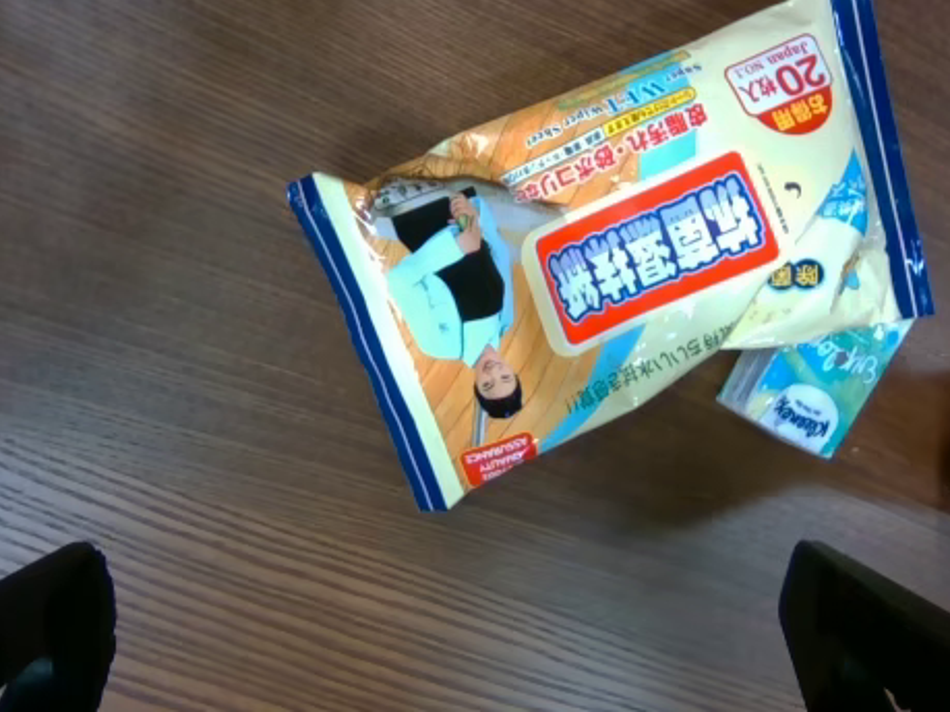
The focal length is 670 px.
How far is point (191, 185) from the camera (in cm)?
25.0
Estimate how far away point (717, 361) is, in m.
0.30
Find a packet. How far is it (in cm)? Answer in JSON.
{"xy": [555, 259], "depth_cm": 24.5}
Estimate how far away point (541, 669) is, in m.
0.33
